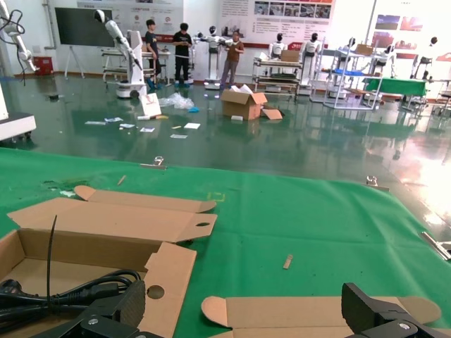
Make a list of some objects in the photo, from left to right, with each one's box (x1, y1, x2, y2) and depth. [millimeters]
open brown cardboard box: [0, 187, 217, 338], 407 mm
white humanoid robot: [0, 0, 37, 141], 2612 mm
black power cable: [0, 216, 141, 334], 308 mm
red box: [34, 56, 54, 76], 5979 mm
blackboard: [55, 8, 114, 47], 5789 mm
white humanoid robot: [94, 10, 147, 99], 5056 mm
clear plastic bag: [159, 93, 194, 109], 4860 mm
white paper sheet: [184, 123, 201, 130], 3939 mm
white humanoid robot: [197, 26, 233, 90], 5857 mm
open brown cardboard box: [202, 296, 441, 338], 340 mm
large cardboard carton: [221, 90, 267, 120], 4282 mm
white humanoid robot: [268, 33, 288, 60], 5470 mm
large cardboard carton: [280, 50, 300, 62], 5355 mm
white humanoid robot: [300, 33, 321, 86], 5269 mm
white humanoid robot: [410, 37, 438, 80], 5140 mm

